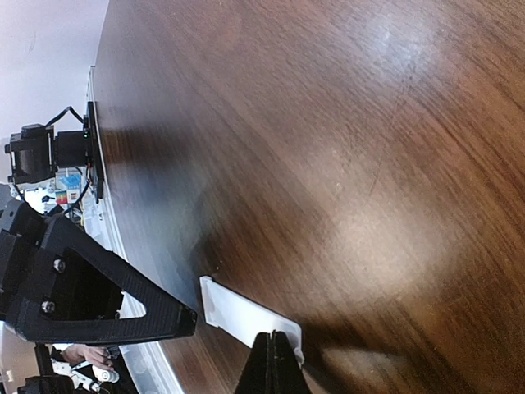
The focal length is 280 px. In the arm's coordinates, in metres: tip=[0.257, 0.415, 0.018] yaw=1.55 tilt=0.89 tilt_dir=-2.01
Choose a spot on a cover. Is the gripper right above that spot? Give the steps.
Cover: pixel (242, 312)
Going straight down, the gripper lands at: (280, 339)
Gap right in the image ≈ -0.021 m
Gap up in the image ≈ 0.004 m
Image right, in the arm's axes = (cos(yaw), sin(yaw)) = (cos(1.55), sin(1.55)) = (0.021, 1.000)
Image up, in the arm's axes = (-sin(yaw), cos(yaw)) = (-1.000, 0.021)
Move = gap right · image right + gap up · image up = -0.021 · (0.021, 1.000) + 0.004 · (-1.000, 0.021) = (-0.004, -0.021) m
Target = tip + move = (0.257, 0.415) + (-0.004, -0.021) = (0.253, 0.394) m
Length of the move = √((-0.004)² + (-0.021)²) = 0.021 m
Lined up (within 0.02 m)? 0.021 ≥ 0.02, so no
